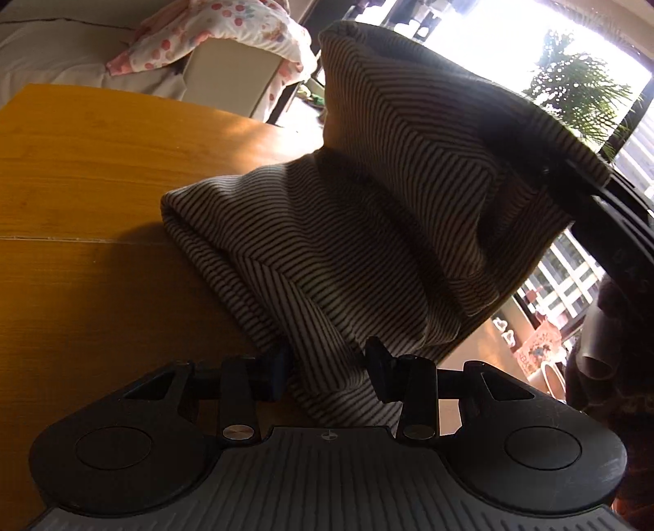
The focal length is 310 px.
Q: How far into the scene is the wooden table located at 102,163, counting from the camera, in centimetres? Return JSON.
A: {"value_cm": 18.3}
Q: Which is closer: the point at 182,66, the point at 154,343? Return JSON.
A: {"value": "point at 154,343"}
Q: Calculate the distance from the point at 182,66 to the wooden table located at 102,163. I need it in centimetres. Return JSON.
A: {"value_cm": 58.3}
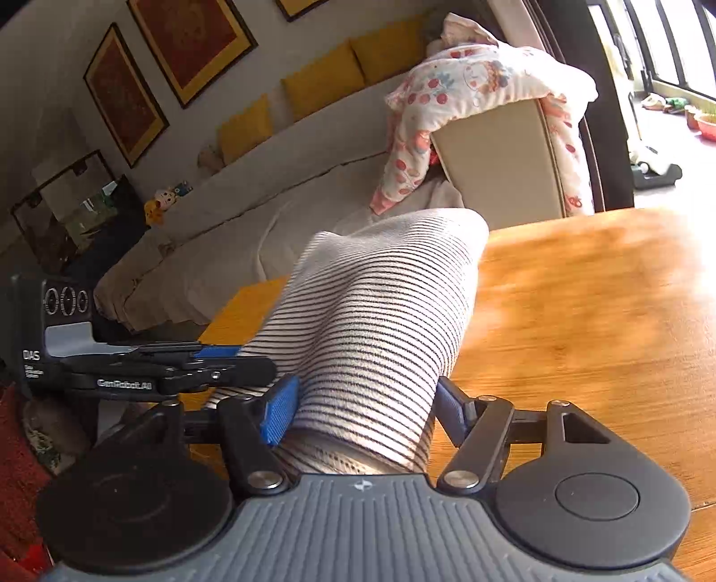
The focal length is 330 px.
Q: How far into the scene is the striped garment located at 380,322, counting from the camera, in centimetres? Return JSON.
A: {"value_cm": 13.3}
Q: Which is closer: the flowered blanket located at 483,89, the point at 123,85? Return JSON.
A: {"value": "flowered blanket located at 483,89"}
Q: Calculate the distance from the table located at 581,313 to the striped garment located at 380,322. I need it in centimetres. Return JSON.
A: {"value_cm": 14.6}
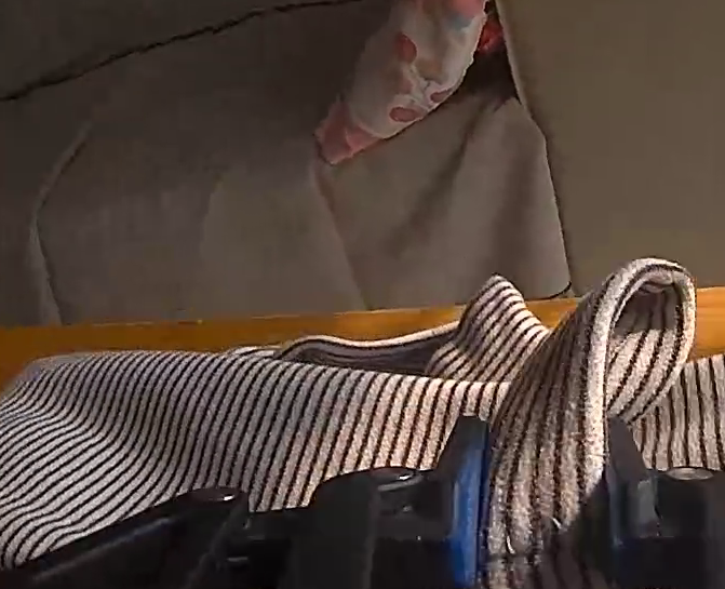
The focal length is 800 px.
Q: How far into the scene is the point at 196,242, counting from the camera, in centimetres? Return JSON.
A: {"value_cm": 84.1}
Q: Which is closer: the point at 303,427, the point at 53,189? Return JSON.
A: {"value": "point at 303,427"}
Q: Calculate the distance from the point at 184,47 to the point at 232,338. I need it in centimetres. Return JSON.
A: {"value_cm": 93.2}
